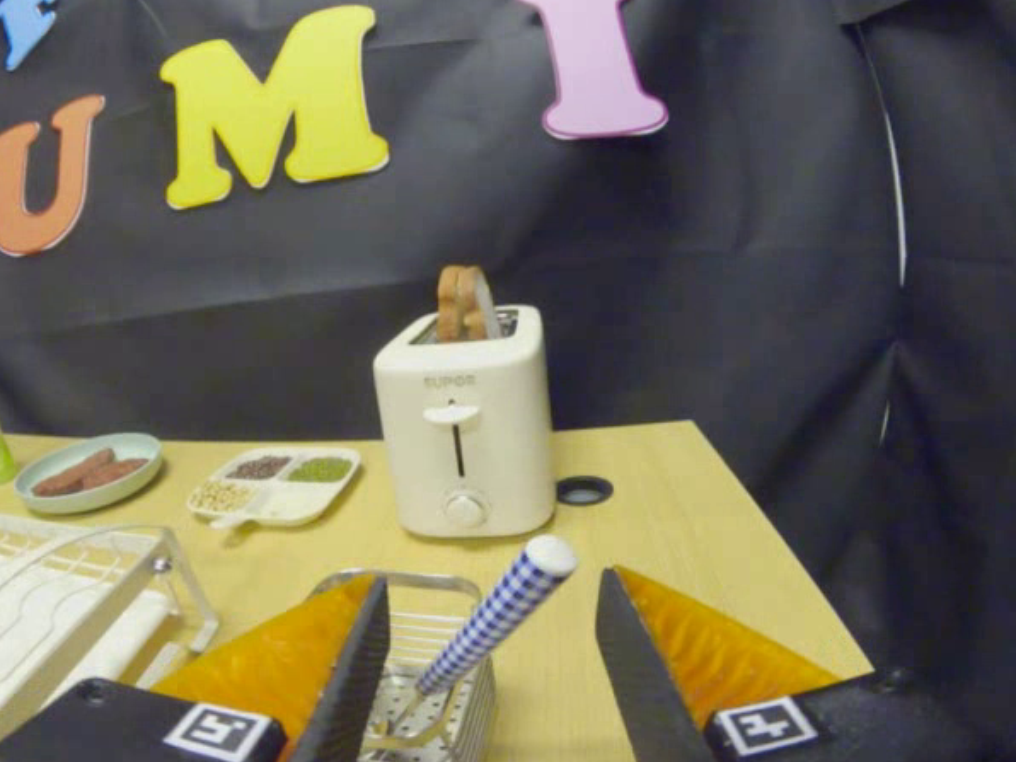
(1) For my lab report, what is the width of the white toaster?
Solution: Maybe 119 millimetres.
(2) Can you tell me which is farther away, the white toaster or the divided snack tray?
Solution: the divided snack tray
